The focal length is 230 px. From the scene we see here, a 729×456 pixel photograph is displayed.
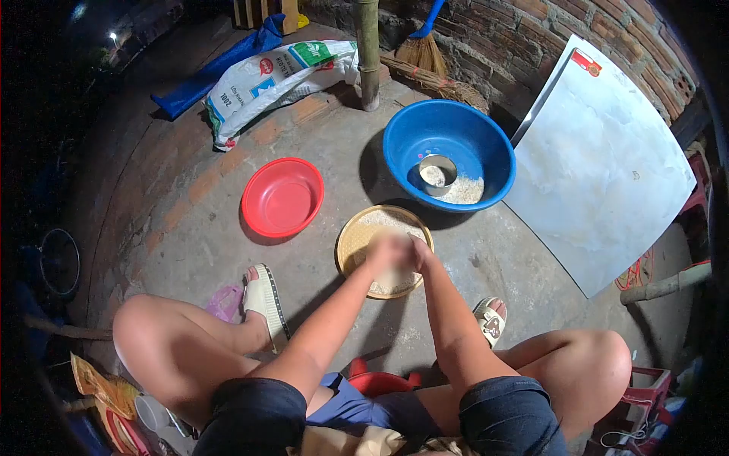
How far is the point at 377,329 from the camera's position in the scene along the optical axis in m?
0.602

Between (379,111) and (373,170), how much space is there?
28.5cm

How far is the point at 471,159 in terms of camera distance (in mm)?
748

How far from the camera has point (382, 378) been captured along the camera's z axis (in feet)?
1.408

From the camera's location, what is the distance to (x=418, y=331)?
0.590m

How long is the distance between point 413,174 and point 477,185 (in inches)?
8.68

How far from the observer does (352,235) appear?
680 millimetres

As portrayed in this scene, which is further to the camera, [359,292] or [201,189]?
[201,189]

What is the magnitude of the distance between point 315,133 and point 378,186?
344mm

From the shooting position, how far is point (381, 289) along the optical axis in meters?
0.623

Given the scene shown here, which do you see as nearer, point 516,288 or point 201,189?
point 516,288

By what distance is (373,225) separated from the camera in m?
0.691

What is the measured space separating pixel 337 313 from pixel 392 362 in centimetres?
31.1

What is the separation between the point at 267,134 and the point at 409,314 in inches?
30.49

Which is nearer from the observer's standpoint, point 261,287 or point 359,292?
point 359,292

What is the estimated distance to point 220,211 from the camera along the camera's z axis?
70.2 cm

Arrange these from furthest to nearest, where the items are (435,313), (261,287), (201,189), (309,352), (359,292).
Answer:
(201,189), (261,287), (359,292), (435,313), (309,352)

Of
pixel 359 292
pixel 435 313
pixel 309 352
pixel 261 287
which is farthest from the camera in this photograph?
pixel 261 287

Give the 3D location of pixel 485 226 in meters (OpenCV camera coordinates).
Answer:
(0.366, 0.001, 0.679)

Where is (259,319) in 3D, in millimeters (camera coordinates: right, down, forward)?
(-283, 238, 520)

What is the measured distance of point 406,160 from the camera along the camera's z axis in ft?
2.526

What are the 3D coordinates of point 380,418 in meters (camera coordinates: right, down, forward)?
(0.019, 0.317, 0.290)

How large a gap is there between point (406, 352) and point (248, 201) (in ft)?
2.119
